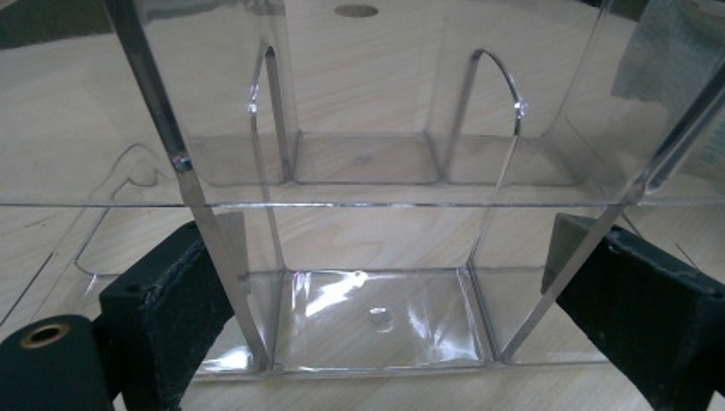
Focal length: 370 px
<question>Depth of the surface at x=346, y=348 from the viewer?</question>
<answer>13.6 centimeters</answer>
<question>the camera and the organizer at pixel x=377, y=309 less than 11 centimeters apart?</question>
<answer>No</answer>
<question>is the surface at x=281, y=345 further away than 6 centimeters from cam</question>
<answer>Yes</answer>
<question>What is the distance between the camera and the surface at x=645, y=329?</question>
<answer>6.7 centimeters</answer>
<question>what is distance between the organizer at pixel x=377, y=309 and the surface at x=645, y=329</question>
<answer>9.5 centimeters</answer>
